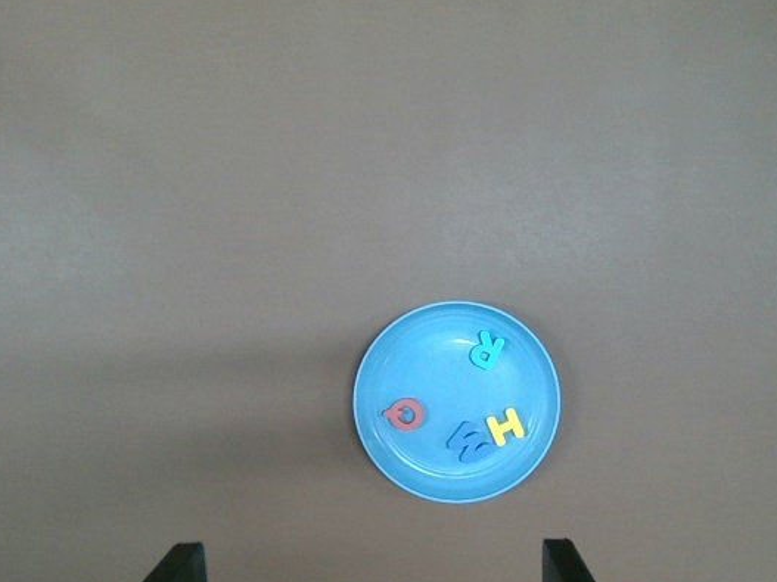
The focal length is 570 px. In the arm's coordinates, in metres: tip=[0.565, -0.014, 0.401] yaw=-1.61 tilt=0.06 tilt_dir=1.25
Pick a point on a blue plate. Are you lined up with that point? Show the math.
Blue plate: at (457, 391)
Spot straight below the gripper: (421, 361)
Gap right in the image: about 0.035 m
Gap up in the image: about -0.030 m
Image right, in the arm's axes = (cos(yaw), sin(yaw)) = (cos(-1.61), sin(-1.61)) = (-0.039, -0.999)
Image up, in the arm's axes = (-sin(yaw), cos(yaw)) = (0.999, -0.039)
Move = gap right * image right + gap up * image up = 0.035 * (-0.039, -0.999) + (-0.030) * (0.999, -0.039) = (-0.031, -0.034) m
Goal = tip + move = (0.565, -0.014) + (-0.031, -0.034) = (0.534, -0.048) m
Distance to move = sqrt((-0.031)^2 + (-0.034)^2) = 0.046 m
Lined up (within 0.02 m)? 0.046 >= 0.02, so no
